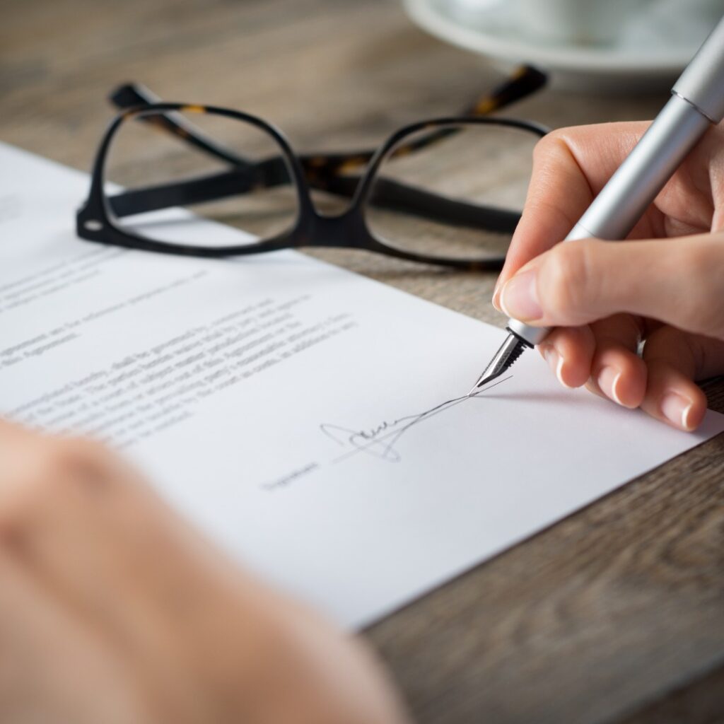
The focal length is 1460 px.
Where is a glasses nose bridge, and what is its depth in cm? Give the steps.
Position in the image: (339, 229)
Endpoints: (309, 230), (363, 227)
Apparent span = √((363 − 309)² + (230 − 227)²) = 54 px
Real span ≈ 1.5 cm
Depth = focal length × real span ÷ apparent span = 1460 × 1.5 ÷ 54 = 40.6 cm
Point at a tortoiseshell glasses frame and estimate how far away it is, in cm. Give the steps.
Position in the image: (300, 179)
Endpoints: (90, 189), (546, 131)
Apparent span = √((546 − 90)² + (189 − 131)²) = 460 px
Real span ≈ 13.1 cm
Depth = focal length × real span ÷ apparent span = 1460 × 13.1 ÷ 460 = 41.6 cm
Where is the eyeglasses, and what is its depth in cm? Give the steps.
Position in the image: (312, 193)
Endpoints: (91, 182), (525, 182)
Apparent span = 525 − 91 = 434 px
Real span ≈ 12.7 cm
Depth = focal length × real span ÷ apparent span = 1460 × 12.7 ÷ 434 = 42.7 cm
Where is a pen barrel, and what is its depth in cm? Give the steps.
Position in the image: (633, 185)
Endpoints: (520, 337), (694, 107)
Apparent span = √((694 − 520)² + (337 − 107)²) = 288 px
Real span ≈ 6.4 cm
Depth = focal length × real span ÷ apparent span = 1460 × 6.4 ÷ 288 = 32.4 cm
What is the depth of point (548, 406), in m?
0.32
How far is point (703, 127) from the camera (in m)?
0.32
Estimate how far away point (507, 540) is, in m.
0.29
